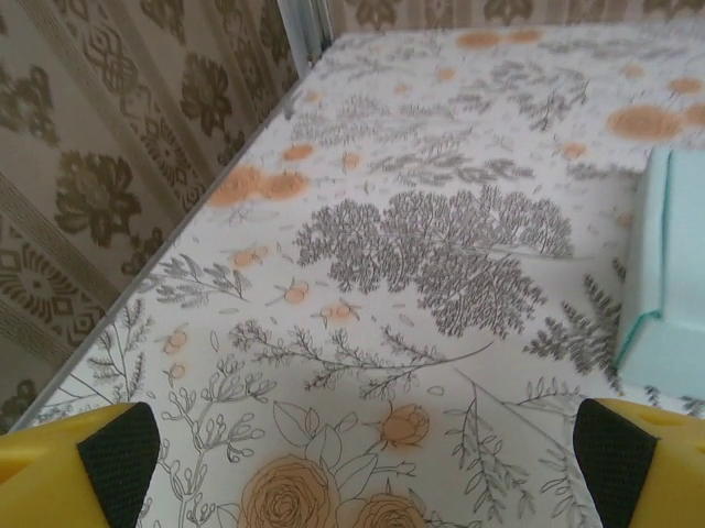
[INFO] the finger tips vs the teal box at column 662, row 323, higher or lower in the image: lower
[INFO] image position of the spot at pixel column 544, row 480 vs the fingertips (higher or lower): lower
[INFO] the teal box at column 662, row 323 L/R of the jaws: right
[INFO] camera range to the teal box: 14.6 cm
